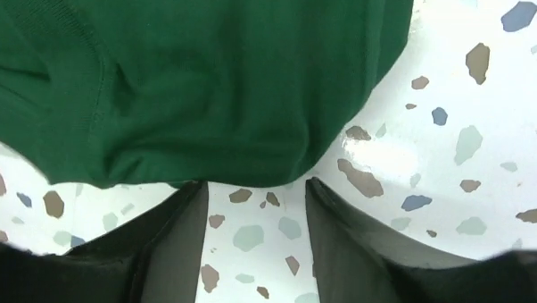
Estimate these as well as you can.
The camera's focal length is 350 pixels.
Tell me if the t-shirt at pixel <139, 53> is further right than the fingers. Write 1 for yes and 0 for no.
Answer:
0
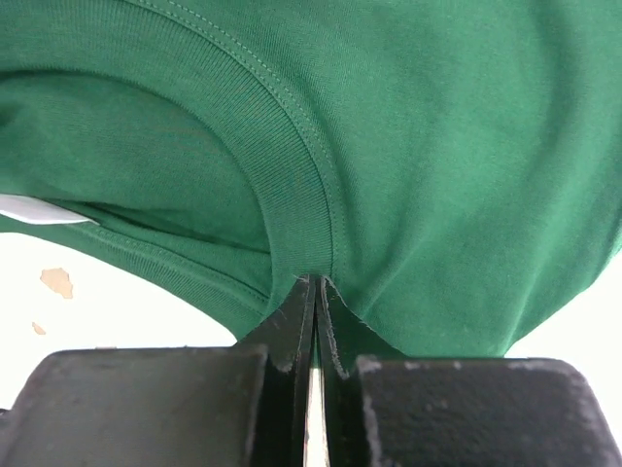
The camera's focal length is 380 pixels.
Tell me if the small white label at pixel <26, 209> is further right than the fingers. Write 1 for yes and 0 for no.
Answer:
0
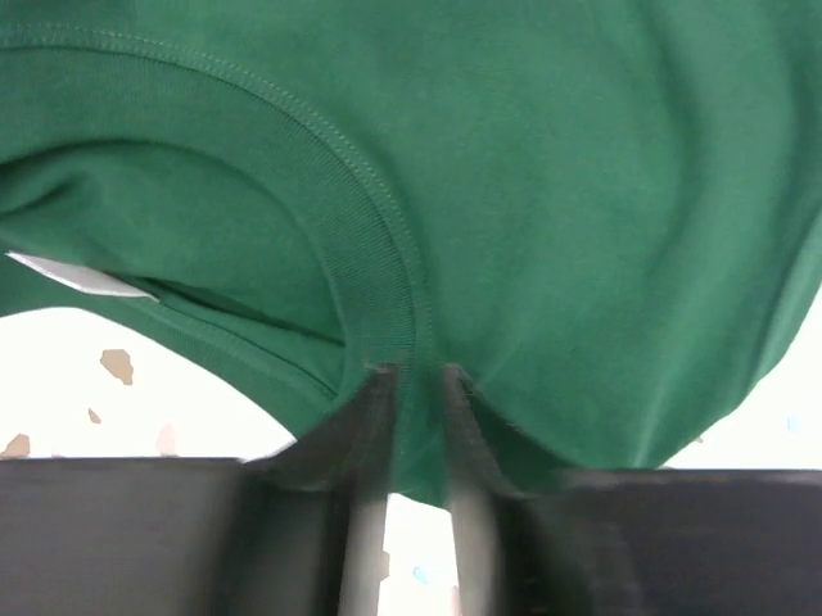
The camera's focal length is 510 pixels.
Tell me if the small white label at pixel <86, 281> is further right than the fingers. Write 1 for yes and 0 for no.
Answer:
0
